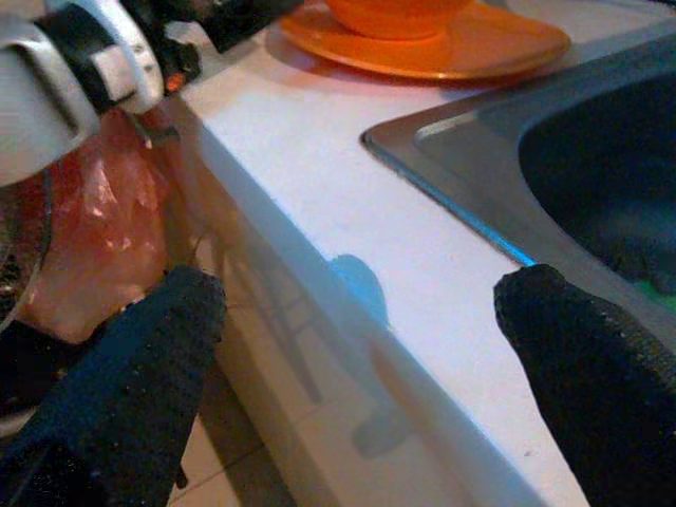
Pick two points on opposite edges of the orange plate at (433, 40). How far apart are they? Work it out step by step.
Physical size ≈ 21.5 cm
Edge pixels: (288, 37), (569, 43)
Size in pixels = √((569 - 288)² + (43 - 37)²) = 281 px
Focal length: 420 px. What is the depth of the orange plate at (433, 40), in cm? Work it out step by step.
Distance from the camera = focal length × physical size / size in pixels = 420 × 21.5 / 281 = 32.1 cm
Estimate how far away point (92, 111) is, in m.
0.206
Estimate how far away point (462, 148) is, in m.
0.239
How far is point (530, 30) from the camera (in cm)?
35.3
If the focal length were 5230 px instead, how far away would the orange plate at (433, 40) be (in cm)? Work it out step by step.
Distance from the camera = focal length × physical size / size in pixels = 5230 × 21.5 / 281 = 400.2 cm
